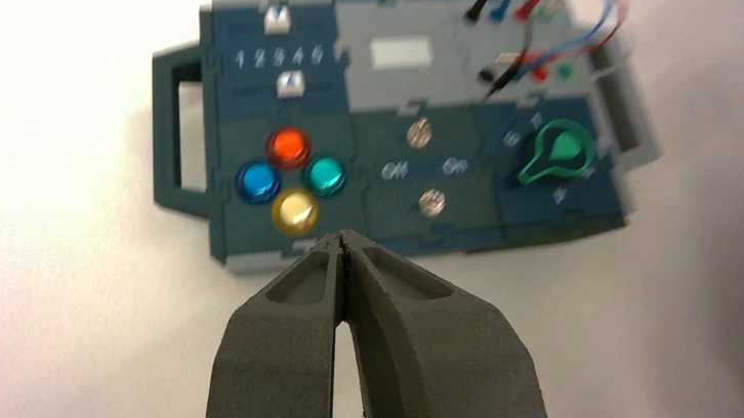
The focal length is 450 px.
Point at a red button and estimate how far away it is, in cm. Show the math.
Position in the image: (288, 141)
Edges: (266, 148), (308, 148)
Apparent size = 308 − 266 = 42 px
Physical size ≈ 3.0 cm
Distance = focal length × physical size ÷ apparent size = 450 × 3.0 ÷ 42 = 32.1 cm
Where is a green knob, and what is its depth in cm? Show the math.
Position in the image: (554, 162)
Edges: (550, 122), (558, 178)
Apparent size = √((558 − 550)² + (178 − 122)²) = 57 px
Physical size ≈ 4.3 cm
Distance = focal length × physical size ÷ apparent size = 450 × 4.3 ÷ 57 = 33.9 cm
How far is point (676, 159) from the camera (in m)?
0.454
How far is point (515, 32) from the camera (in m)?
0.375
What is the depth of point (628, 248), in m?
0.422
